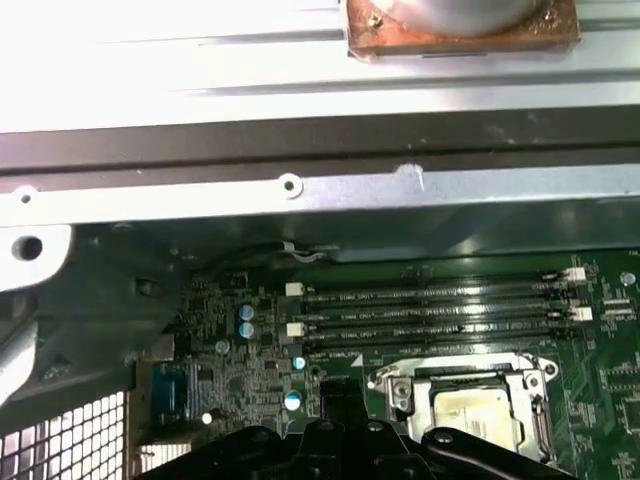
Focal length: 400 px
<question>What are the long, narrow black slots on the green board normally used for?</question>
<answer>Holding memory modules</answer>
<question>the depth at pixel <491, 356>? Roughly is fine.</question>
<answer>212 mm</answer>
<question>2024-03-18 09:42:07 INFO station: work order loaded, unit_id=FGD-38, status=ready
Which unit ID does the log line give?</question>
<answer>The unit ID in the log line is FGD-38.</answer>
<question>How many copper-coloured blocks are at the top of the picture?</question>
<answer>One</answer>
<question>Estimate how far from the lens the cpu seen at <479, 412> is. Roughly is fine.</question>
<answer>201 mm</answer>
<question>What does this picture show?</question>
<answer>A black gripper reaches over a green circuit board inside an open metal computer case, with a copper and silver part on a metal surface at the top.</answer>
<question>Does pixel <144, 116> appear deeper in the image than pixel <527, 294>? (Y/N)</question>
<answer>Y</answer>
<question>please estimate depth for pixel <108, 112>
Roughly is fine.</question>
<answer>255 mm</answer>
